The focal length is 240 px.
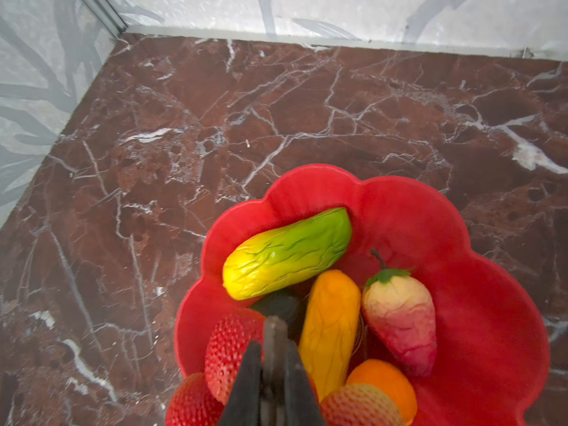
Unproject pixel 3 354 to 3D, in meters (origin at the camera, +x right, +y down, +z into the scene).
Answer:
(-0.396, 0.186, 0.310)

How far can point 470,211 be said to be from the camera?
0.228 meters

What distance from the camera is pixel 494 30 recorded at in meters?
0.275

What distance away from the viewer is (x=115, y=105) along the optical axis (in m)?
0.412

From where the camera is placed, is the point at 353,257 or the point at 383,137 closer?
the point at 353,257

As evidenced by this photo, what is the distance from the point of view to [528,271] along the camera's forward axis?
20.5cm

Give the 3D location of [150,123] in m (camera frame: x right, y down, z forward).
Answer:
(-0.216, -0.136, 0.374)

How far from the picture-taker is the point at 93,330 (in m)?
0.286

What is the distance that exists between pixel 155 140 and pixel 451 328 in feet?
1.347

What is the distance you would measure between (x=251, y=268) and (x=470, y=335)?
16.6cm

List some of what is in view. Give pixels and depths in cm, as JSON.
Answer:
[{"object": "peach", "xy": [400, 313], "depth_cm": 17.5}, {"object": "small orange", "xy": [384, 380], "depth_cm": 17.0}, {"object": "mango", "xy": [287, 252], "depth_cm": 20.3}, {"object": "fruit bowl", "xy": [489, 295], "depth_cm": 17.1}]

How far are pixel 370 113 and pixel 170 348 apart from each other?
0.333 m

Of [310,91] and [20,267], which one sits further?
[20,267]

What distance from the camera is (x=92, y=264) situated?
318 millimetres

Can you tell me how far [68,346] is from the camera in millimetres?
288

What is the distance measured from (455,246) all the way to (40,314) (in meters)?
0.498

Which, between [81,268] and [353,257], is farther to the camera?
[81,268]

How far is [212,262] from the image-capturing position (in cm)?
22.5
